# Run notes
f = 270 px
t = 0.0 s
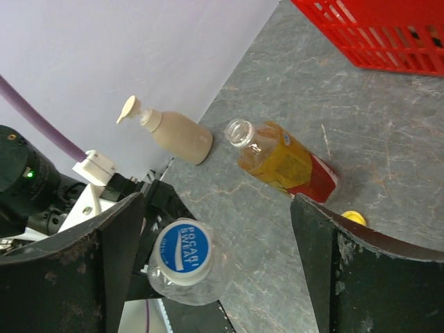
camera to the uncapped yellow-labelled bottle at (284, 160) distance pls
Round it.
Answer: 31 centimetres
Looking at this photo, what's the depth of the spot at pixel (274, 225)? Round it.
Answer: 43 centimetres
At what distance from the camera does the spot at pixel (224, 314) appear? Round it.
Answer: 43 centimetres
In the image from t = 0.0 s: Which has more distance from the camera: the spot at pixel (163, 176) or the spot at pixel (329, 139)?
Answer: the spot at pixel (163, 176)
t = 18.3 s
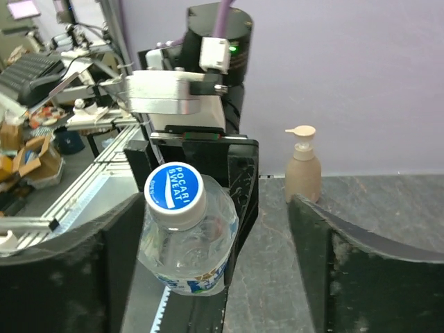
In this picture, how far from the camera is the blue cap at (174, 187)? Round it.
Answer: 14 centimetres
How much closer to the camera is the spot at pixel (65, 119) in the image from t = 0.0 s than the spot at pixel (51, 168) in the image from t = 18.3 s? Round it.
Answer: 177 centimetres
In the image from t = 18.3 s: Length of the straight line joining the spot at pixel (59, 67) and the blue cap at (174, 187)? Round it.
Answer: 67 centimetres
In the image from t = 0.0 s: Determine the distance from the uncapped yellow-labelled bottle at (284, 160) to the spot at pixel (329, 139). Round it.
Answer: 15 centimetres
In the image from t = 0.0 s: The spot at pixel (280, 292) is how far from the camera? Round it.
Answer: 38 centimetres
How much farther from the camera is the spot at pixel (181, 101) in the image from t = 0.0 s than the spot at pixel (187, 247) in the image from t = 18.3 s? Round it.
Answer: 60 centimetres
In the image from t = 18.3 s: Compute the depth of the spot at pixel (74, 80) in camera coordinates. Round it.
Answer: 77 centimetres
